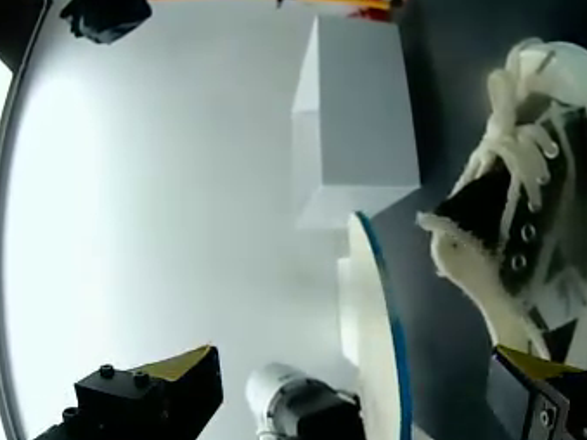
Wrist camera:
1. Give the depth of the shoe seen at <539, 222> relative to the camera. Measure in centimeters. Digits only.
17.1
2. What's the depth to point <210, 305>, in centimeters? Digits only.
152.8
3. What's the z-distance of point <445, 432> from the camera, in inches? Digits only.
15.9
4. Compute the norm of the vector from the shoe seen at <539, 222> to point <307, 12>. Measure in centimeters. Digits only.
203.3
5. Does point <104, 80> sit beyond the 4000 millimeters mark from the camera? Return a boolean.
False
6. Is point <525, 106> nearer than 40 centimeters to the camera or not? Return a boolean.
True
